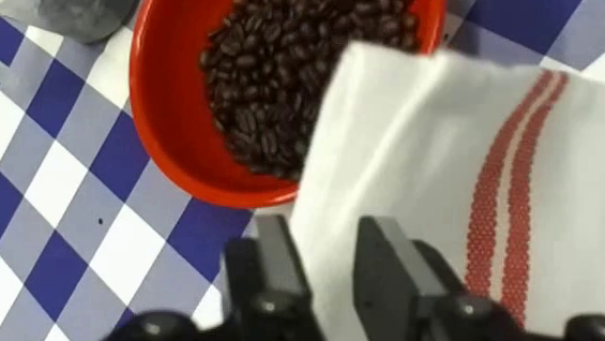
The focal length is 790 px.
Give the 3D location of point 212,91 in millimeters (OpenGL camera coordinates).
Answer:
(-47, 41, -412)

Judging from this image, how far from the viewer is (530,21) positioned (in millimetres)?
355

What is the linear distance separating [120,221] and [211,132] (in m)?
0.091

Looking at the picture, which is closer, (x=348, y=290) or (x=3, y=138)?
(x=348, y=290)

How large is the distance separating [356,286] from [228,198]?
169 mm

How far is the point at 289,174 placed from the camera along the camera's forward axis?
37.6 cm

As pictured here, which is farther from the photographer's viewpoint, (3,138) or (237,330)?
(3,138)

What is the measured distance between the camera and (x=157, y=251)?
43.4cm

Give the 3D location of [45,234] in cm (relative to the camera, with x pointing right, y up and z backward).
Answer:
(-16.3, -4.1, -48.2)

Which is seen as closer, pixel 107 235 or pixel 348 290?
pixel 348 290

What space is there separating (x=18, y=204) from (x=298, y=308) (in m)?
0.416

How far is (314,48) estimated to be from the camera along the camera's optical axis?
39.5 centimetres

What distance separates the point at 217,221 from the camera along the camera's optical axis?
0.417 m

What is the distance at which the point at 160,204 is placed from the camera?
17.30 inches

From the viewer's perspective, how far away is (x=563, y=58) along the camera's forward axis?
34.4 cm

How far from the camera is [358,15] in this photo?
1.275ft

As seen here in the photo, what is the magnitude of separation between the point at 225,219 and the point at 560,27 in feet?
0.596

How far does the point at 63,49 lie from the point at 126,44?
0.189 ft

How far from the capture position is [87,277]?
45.7 cm

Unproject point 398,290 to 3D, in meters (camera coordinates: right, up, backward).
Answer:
(0.018, -0.022, -0.152)

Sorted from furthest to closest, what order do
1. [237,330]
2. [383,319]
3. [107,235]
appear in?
[107,235] → [383,319] → [237,330]

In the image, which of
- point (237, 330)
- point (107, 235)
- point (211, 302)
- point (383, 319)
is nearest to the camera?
point (237, 330)

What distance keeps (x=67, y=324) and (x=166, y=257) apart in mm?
84
